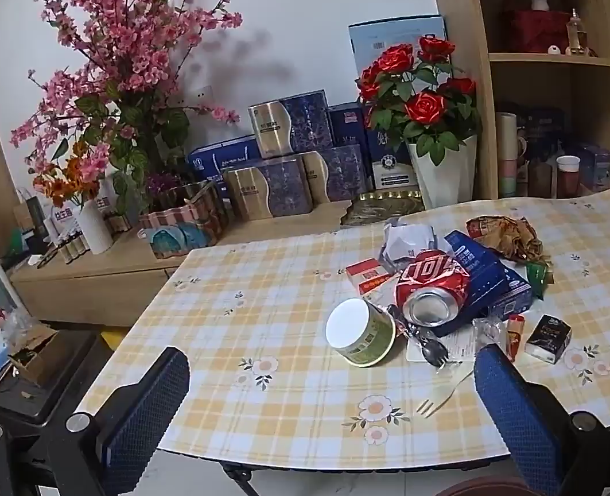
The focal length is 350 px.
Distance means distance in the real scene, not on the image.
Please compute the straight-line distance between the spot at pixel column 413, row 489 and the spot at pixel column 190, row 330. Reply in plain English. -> In the real scene, the spot at pixel column 413, row 489 and the spot at pixel column 190, row 330 are separated by 0.615 meters, point to point.
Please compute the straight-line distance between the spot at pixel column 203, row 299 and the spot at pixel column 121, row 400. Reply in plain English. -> In the real scene, the spot at pixel column 203, row 299 and the spot at pixel column 121, row 400 are separated by 0.604 meters, point to point.
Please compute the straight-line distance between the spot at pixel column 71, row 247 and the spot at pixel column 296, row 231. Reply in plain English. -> In the real scene, the spot at pixel column 71, row 247 and the spot at pixel column 296, row 231 are separated by 0.936 meters, point to point.
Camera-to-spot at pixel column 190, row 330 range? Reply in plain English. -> As far as I can tell, the spot at pixel column 190, row 330 is 0.587 meters from the camera.
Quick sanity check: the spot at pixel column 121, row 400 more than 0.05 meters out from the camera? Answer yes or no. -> yes
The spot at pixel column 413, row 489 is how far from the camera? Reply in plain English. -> The spot at pixel column 413, row 489 has a depth from the camera of 0.653 meters.
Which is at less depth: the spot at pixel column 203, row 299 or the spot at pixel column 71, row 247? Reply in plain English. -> From the camera's viewpoint, the closer of the spot at pixel column 203, row 299 and the spot at pixel column 71, row 247 is the spot at pixel column 203, row 299.
